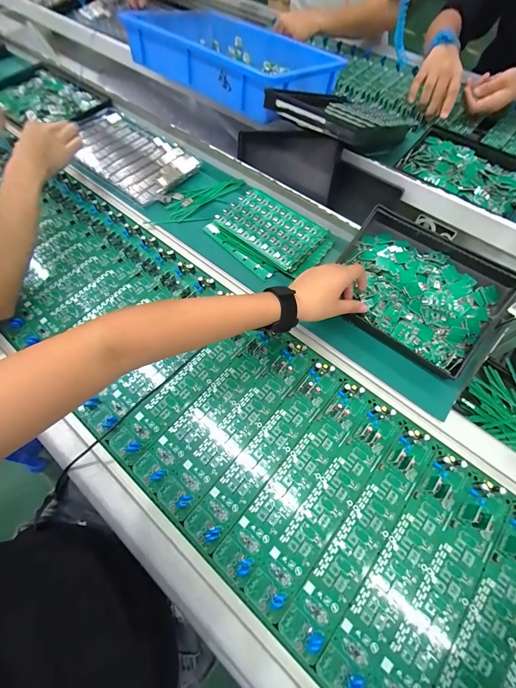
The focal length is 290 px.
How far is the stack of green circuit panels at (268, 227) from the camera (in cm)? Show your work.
Opposite edges: (230, 202), (310, 267)
Real size: about 18.0 cm
Size in pixels = sqrt((310 - 230)^2 + (267 - 202)^2) = 103 px
Distance from the camera = focal length * real size / size in pixels = 290 * 18.0 / 103 = 50.7 cm
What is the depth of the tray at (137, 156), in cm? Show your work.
Opposite edges: (81, 123), (175, 186)
Real size: about 23.8 cm
Size in pixels = sqrt((175 - 81)^2 + (186 - 123)^2) = 113 px
Distance from the camera = focal length * real size / size in pixels = 290 * 23.8 / 113 = 61.1 cm
